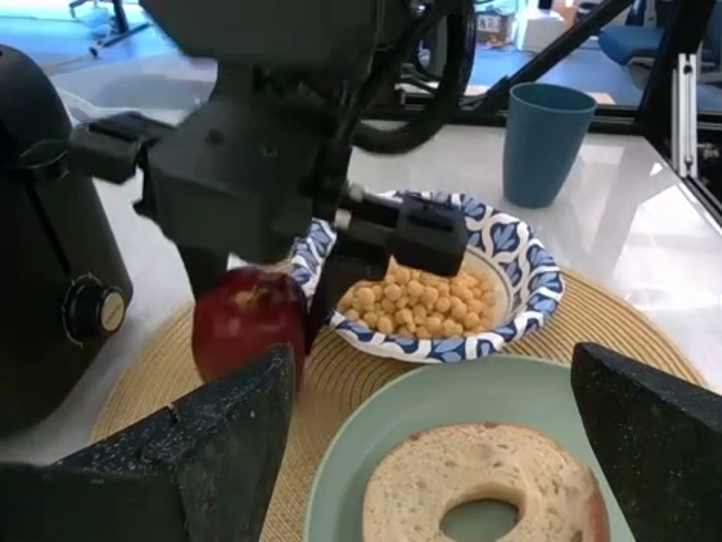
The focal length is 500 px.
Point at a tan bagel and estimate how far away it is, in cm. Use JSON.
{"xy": [458, 464], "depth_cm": 24.3}
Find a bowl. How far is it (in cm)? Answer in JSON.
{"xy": [510, 257], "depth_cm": 37.9}
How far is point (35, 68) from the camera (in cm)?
24.8
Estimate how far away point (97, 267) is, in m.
0.294
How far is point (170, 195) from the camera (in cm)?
17.8
